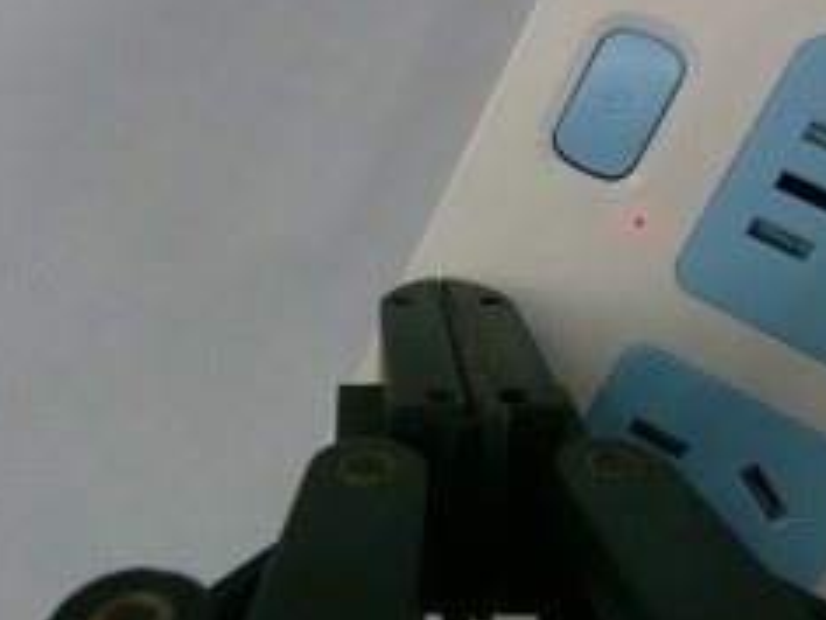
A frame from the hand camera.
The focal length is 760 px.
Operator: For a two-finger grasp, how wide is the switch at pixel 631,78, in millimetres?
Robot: 11 mm
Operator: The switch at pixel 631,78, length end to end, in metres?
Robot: 0.018 m
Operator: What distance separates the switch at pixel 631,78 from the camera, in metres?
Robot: 0.097 m
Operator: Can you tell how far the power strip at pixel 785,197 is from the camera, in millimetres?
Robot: 92 mm
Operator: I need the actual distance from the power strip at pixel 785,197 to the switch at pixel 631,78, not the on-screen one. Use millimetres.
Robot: 24 mm
